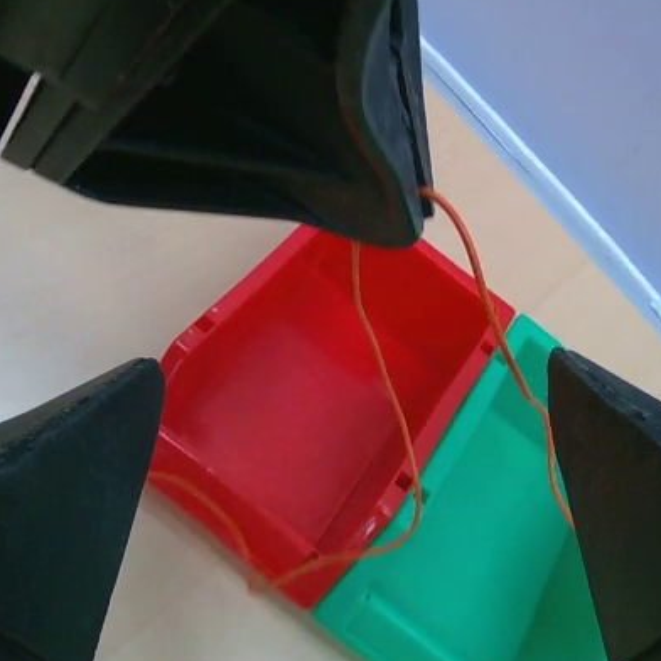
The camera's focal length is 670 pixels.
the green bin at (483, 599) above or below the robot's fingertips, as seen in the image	below
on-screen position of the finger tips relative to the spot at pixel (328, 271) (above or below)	below
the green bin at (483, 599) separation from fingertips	26 centimetres
